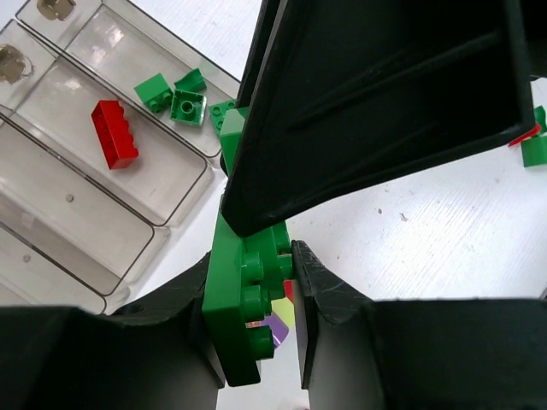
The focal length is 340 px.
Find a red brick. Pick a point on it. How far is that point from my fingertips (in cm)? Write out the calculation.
Where the fingertips would meet: pixel (262, 246), depth ≈ 14.9 cm
Red brick: pixel (114, 135), depth ≈ 33.1 cm
Forward = object depth − fingertip depth = 33.1 − 14.9 = 18.2 cm
Right of the fingertips ≈ -15.5 cm
Down from the fingertips ≈ -9.0 cm
Distance = √(forward² + right² + down²) = √(18.2² + (-15.5)² + (-9.0)²) = 25.5 cm
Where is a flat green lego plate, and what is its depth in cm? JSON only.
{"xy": [232, 316], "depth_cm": 8.3}
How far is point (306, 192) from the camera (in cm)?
9.4
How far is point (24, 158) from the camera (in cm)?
36.1
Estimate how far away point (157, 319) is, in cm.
6.5
